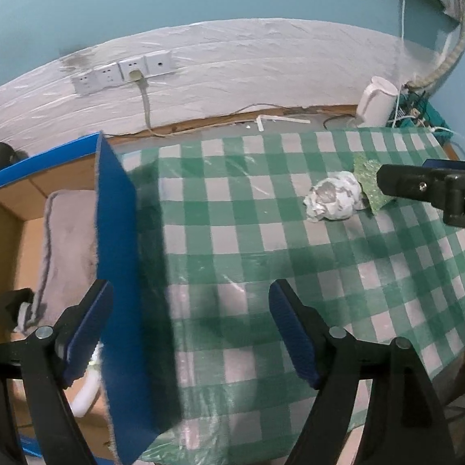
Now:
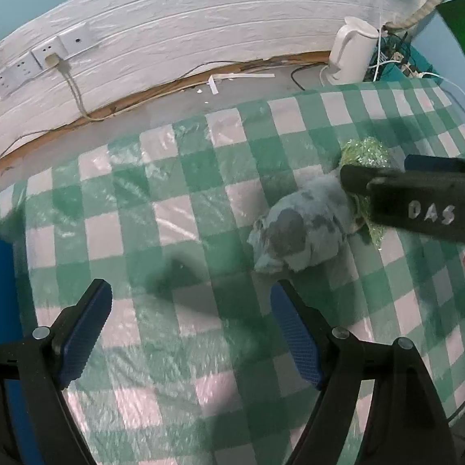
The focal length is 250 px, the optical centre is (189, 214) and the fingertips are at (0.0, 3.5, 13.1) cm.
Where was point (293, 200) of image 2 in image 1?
[329, 179]
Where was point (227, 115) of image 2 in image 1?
[292, 136]
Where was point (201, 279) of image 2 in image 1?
[276, 221]
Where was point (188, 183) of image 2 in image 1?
[269, 169]
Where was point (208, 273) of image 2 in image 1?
[280, 217]
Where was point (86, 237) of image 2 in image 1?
[206, 188]
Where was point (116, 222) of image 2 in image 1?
[226, 183]
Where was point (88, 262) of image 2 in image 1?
[207, 202]
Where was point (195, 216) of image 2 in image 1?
[273, 187]
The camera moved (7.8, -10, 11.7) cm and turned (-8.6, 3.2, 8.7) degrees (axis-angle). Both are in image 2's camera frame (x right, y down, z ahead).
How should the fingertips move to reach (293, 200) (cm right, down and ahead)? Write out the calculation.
Match in image 1: (329, 179)
Lens distortion: too large to triangulate
Depth by eye ≈ 15.0 cm
Right of the camera ≈ 6.6 cm
Down from the camera ≈ -0.9 cm
From the fingertips = (right, down, depth) - fingertips = (6.6, -0.9, 15.0) - (0.0, 3.5, 13.1) = (6.6, -4.4, 1.9) cm
Between the fingers? no
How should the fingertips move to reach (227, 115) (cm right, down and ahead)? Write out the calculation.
Match in image 1: (292, 136)
Lens distortion: too large to triangulate
Depth by eye ≈ 20.4 cm
Right of the camera ≈ 3.3 cm
Down from the camera ≈ -8.7 cm
From the fingertips = (right, down, depth) - fingertips = (3.3, -8.7, 20.4) - (0.0, 3.5, 13.1) = (3.3, -12.2, 7.3) cm
Between the fingers? no
